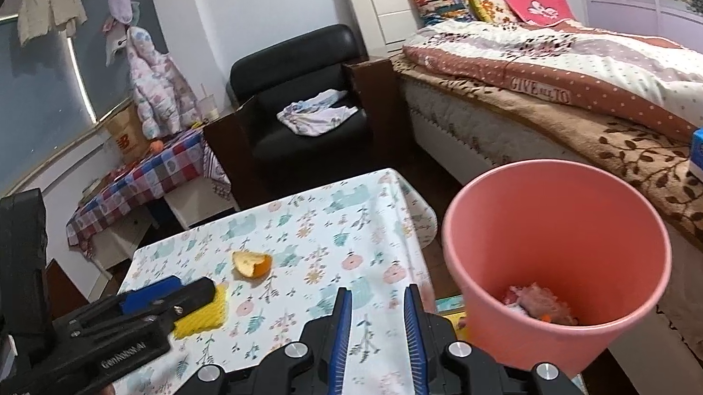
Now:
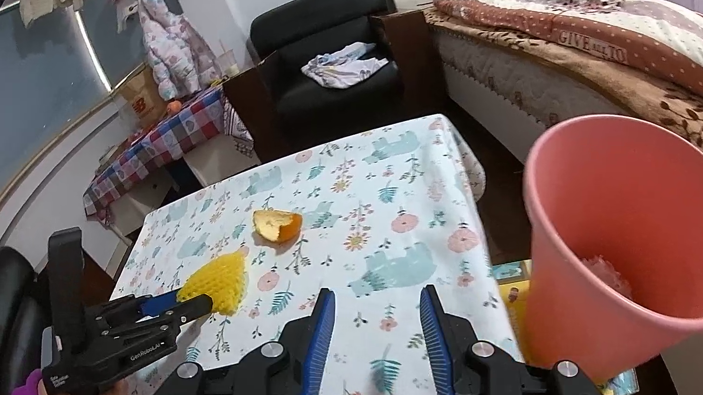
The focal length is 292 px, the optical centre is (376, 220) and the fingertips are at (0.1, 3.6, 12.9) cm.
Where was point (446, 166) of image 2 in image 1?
[389, 215]
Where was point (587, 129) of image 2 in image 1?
[512, 175]
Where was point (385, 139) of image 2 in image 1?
[341, 192]
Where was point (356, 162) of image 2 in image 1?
[317, 212]
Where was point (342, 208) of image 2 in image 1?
[304, 250]
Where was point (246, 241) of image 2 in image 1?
[226, 277]
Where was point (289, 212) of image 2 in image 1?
[261, 253]
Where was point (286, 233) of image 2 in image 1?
[259, 270]
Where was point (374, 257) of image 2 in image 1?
[327, 289]
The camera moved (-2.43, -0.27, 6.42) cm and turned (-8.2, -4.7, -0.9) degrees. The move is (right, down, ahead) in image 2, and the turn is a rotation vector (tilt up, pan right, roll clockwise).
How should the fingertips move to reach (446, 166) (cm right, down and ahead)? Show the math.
In image 1: (389, 215)
Lens distortion: too large to triangulate
Depth by eye ≈ 27.0 cm
Right of the camera ≈ 6.7 cm
Down from the camera ≈ -5.2 cm
Offset = (right, down, depth) - fingertips = (6.7, -5.2, 27.0) - (0.1, 3.6, 12.9) = (6.6, -8.8, 14.1) cm
Between the fingers? no
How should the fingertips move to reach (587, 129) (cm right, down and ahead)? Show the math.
In image 1: (512, 175)
Lens distortion: too large to triangulate
Depth by eye ≈ 21.6 cm
Right of the camera ≈ 20.3 cm
Down from the camera ≈ -8.8 cm
Offset = (right, down, depth) - fingertips = (20.3, -8.8, 21.6) - (0.1, 3.6, 12.9) = (20.2, -12.4, 8.7) cm
Between the fingers? no
